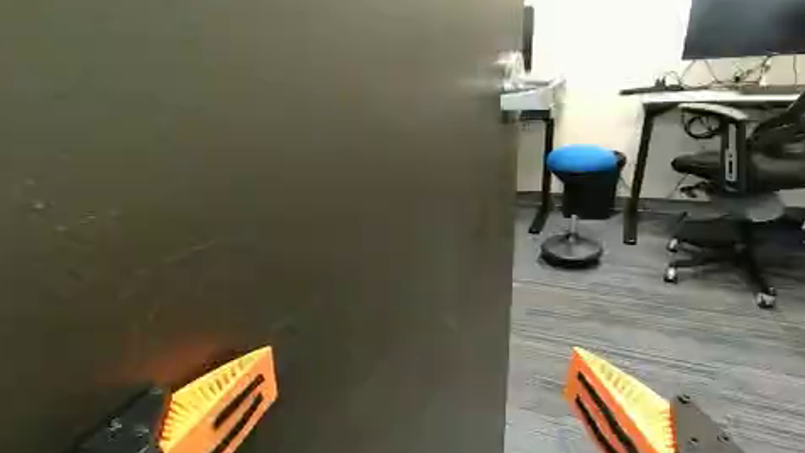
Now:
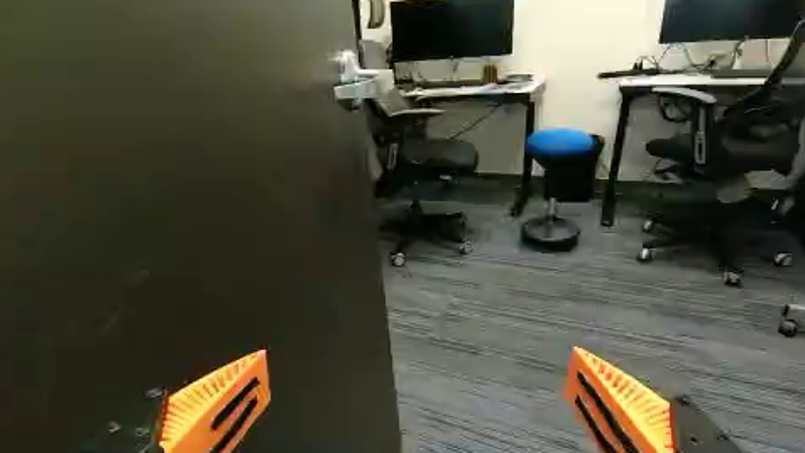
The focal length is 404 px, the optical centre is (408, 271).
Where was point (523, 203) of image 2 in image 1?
[543, 221]
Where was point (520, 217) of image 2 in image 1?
[539, 234]
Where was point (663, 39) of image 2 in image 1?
[686, 56]
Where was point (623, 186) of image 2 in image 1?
[645, 204]
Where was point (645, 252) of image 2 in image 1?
[671, 272]
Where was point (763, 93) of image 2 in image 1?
[797, 109]
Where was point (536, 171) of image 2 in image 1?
[555, 188]
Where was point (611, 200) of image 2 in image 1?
[633, 218]
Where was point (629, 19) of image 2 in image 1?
[651, 36]
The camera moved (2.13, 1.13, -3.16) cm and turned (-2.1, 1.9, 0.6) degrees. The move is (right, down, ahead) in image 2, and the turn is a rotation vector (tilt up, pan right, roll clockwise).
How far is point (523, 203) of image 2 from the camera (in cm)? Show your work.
Same point in image 1: (543, 221)
Lens distortion: small
Corrected for the turn = (543, 221) rotated by (2.1, -1.9, -0.6) degrees = (528, 205)
Parallax in x = 528 − 523 = 5 px, too small to triangulate
Estimated depth ≈ 271.9 cm
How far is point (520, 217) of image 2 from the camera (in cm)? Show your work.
Same point in image 1: (539, 234)
Lens distortion: small
Corrected for the turn = (539, 234) rotated by (2.1, -1.9, -0.6) degrees = (524, 218)
Parallax in x = 524 − 520 = 4 px, too small to triangulate
Estimated depth ≈ 259.1 cm
